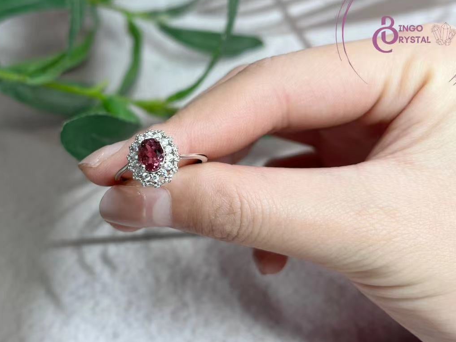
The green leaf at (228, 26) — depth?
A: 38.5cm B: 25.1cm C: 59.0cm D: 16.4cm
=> B: 25.1cm
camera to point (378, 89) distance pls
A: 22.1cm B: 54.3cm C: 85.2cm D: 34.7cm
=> A: 22.1cm
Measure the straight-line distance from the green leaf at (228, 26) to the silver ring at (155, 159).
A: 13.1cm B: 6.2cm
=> B: 6.2cm
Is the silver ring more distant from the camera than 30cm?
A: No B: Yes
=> A: No
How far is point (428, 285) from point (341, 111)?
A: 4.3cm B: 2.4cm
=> A: 4.3cm
